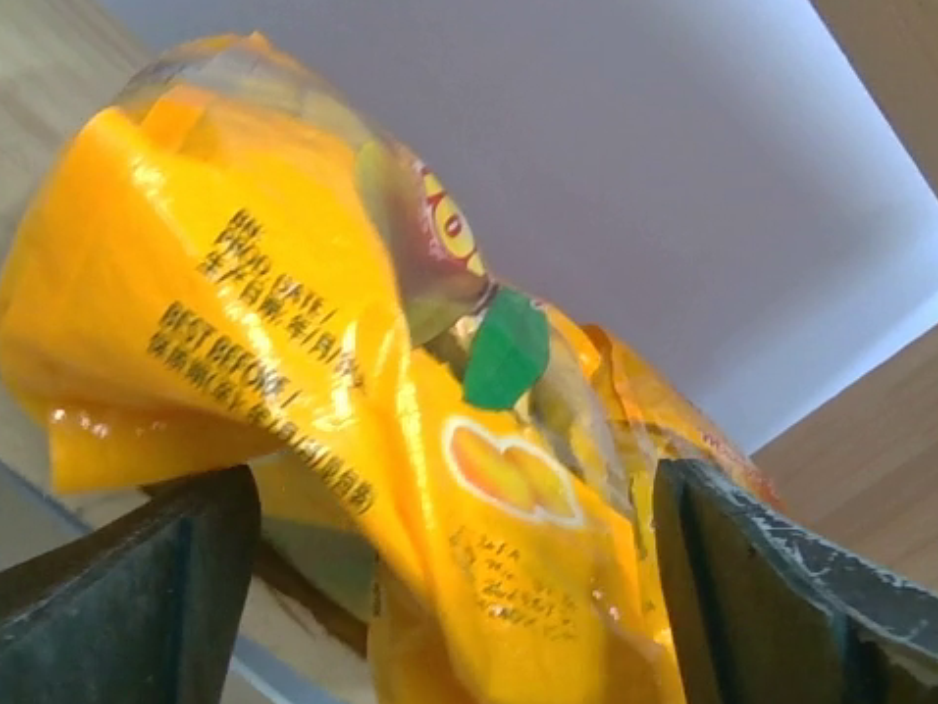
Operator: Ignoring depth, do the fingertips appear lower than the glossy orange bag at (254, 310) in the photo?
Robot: Yes.
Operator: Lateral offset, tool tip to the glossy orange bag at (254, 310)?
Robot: Around 23 mm left.
